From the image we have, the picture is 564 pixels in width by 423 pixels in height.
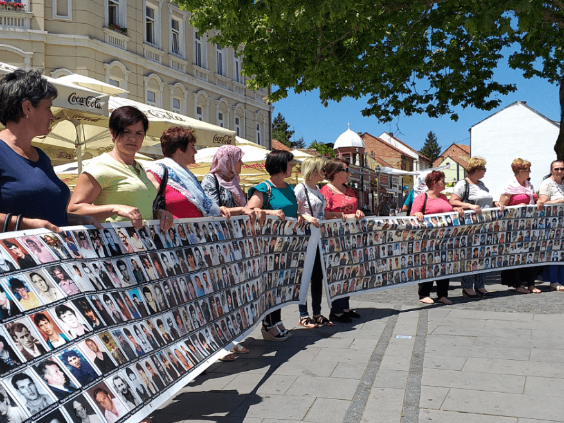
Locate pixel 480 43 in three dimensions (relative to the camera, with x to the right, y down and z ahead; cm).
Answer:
(492, -417, 1447)

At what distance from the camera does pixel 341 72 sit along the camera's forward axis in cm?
1285

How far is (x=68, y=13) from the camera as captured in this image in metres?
22.1

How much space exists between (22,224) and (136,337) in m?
0.74

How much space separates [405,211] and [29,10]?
1878 cm

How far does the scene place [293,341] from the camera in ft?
19.1

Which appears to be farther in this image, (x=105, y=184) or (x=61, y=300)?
(x=105, y=184)

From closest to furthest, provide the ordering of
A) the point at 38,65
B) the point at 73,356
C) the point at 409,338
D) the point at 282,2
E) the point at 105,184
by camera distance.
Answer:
the point at 73,356, the point at 105,184, the point at 409,338, the point at 282,2, the point at 38,65

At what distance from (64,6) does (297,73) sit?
1344 centimetres

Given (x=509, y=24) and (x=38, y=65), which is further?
(x=38, y=65)

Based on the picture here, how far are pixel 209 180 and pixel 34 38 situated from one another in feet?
63.2

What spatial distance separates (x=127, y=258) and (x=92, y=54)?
844 inches

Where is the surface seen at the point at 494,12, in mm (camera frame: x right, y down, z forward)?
(2840, -2663, 7791)

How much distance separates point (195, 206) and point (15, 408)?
2.68 m

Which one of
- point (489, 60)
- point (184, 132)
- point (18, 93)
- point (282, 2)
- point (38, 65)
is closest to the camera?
point (18, 93)

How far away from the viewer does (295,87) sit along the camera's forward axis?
13.0 m

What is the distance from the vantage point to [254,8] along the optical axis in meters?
9.86

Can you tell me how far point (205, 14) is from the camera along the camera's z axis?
461 inches

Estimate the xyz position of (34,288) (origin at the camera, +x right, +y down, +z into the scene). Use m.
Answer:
(-0.95, 0.30, 2.28)

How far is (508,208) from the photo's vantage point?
8298 mm

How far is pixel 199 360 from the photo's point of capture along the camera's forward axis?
3.50 metres

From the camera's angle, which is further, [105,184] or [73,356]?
[105,184]

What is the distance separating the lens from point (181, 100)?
2880 centimetres
